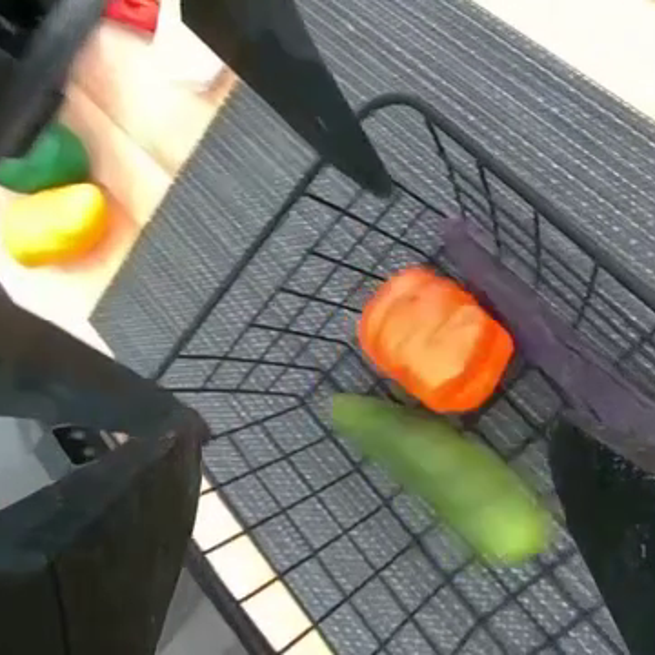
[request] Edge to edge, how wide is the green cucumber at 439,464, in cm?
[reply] Something like 3.5 centimeters.
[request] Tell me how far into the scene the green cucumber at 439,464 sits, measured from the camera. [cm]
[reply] Close to 27.4 centimeters.
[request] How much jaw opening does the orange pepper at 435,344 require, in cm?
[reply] Around 7.8 centimeters across.
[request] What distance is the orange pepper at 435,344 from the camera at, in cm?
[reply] Looks like 29.1 centimeters.
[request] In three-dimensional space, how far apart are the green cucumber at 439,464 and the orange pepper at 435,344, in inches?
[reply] 2.3 inches
